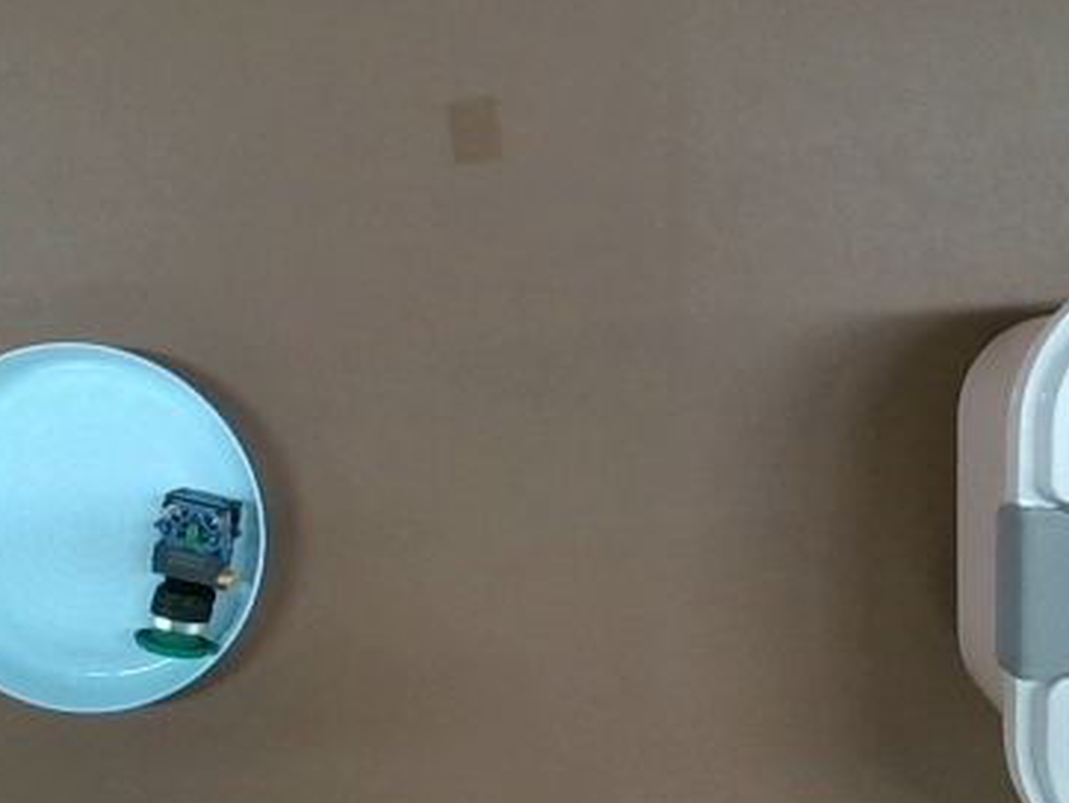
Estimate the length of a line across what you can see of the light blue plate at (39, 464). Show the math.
Real size ≈ 18.4 cm
Opposite edges: (79, 343), (79, 710)
Apparent size = 710 − 343 = 367 px
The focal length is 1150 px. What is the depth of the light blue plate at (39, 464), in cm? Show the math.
Distance from the camera = focal length × real size ÷ apparent size = 1150 × 18.4 ÷ 367 = 57.7 cm
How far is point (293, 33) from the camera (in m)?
0.544
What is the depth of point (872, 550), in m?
0.571
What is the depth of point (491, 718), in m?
0.589
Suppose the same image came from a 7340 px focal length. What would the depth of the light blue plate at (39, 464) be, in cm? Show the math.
Distance from the camera = focal length × real size ÷ apparent size = 7340 × 18.4 ÷ 367 = 368.0 cm
